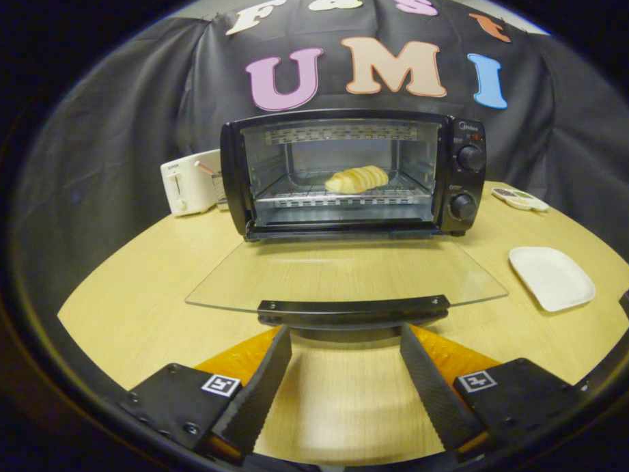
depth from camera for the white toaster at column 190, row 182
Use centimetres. 48.7 centimetres
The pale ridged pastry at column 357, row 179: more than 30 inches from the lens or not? no
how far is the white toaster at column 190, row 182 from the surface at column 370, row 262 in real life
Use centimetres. 48.1 centimetres
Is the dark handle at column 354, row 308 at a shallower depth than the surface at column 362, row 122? yes
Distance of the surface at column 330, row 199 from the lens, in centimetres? 29.5 centimetres
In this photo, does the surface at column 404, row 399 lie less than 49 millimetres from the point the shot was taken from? no
